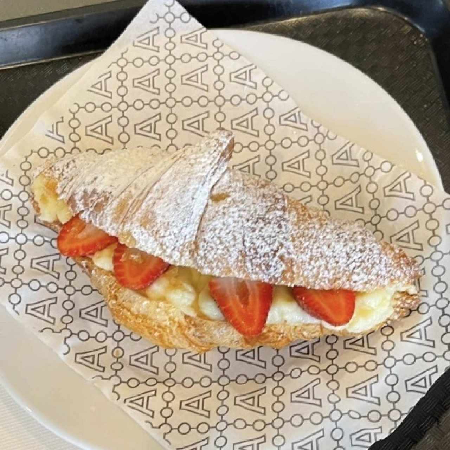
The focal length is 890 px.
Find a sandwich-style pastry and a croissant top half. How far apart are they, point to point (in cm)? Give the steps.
Sandwich-style pastry: at (218, 251), depth ≈ 38.7 cm
Croissant top half: at (221, 218), depth ≈ 39.1 cm
Offset across the image ≈ 1.4 cm
Depth offset = 39.1 - 38.7 = 0.4 cm
Distance = √(offset across the image² + depth offset²) = √(1.4² + 0.4²) = 1.5 cm
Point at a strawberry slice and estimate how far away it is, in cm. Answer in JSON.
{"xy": [243, 303], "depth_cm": 39.0}
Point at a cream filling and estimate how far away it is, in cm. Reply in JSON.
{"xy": [199, 294], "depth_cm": 40.3}
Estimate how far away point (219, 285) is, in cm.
39.5
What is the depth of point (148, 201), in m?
0.393
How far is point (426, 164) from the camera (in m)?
0.419
